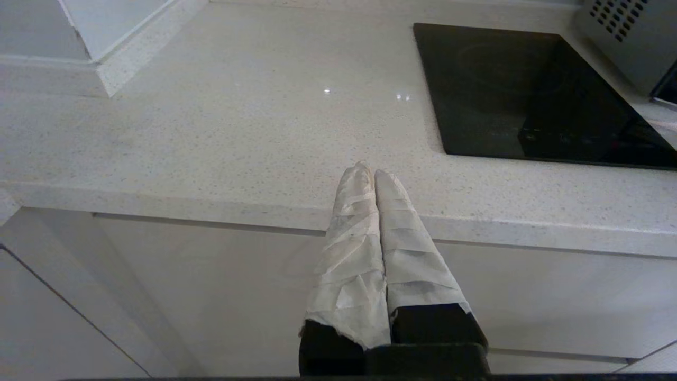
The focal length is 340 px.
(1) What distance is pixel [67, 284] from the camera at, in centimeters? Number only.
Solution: 53.0
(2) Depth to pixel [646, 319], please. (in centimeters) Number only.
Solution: 49.8
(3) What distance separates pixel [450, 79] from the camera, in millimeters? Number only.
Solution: 565
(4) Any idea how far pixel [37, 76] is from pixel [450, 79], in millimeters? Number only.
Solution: 615
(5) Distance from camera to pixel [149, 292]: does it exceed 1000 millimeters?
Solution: No
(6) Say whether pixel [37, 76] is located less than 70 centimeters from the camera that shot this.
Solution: Yes
